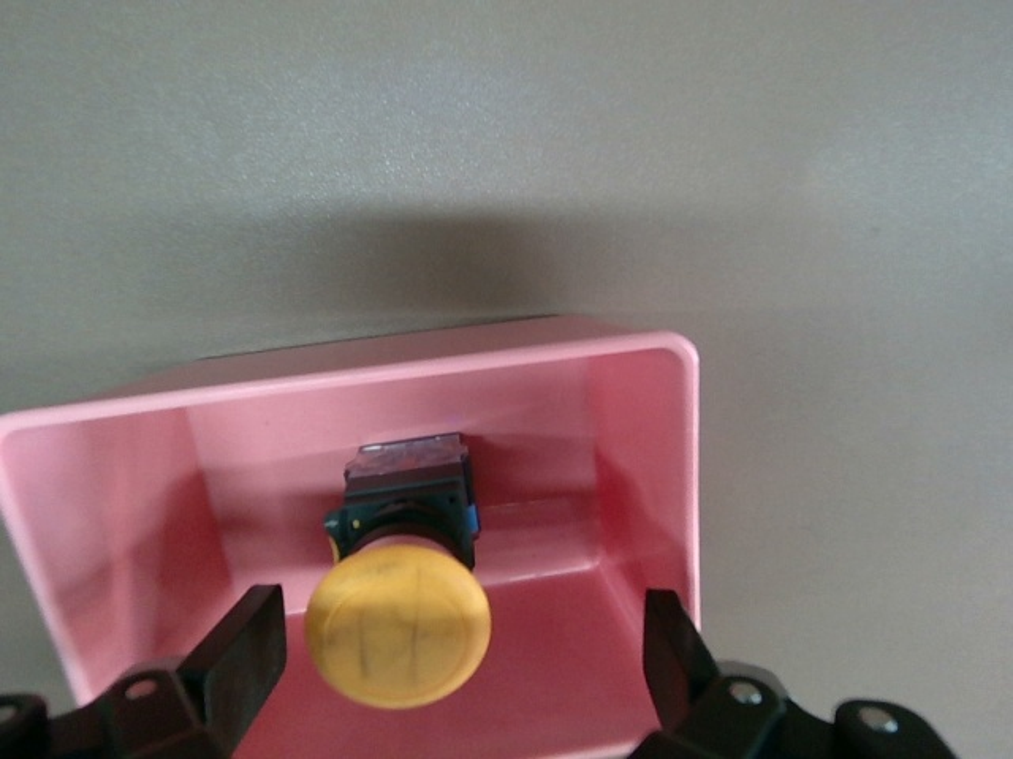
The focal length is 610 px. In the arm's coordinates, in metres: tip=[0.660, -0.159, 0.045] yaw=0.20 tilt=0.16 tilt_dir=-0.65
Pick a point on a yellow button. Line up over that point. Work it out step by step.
Yellow button: at (398, 630)
Spot straight below the gripper: (462, 524)
Offset right in the image ≈ -0.016 m
Offset up in the image ≈ 0.017 m, after correcting for the viewing angle (in raw pixels, the point is below the landing spot)
Image right, in the arm's axes = (cos(yaw), sin(yaw)) = (cos(0.20), sin(0.20)) = (0.980, 0.199)
Image up, in the arm's axes = (-sin(yaw), cos(yaw)) = (-0.199, 0.980)
Move = offset right × image right + offset up × image up = -0.016 × (0.980, 0.199) + 0.017 × (-0.199, 0.980) = (-0.019, 0.013) m
Target = tip + move = (0.660, -0.159) + (-0.019, 0.013) = (0.641, -0.146) m
Length of the move = √((-0.019)² + 0.013²) = 0.023 m
Lined up before moving (within 0.02 m)? 0.023 ≥ 0.02, so no
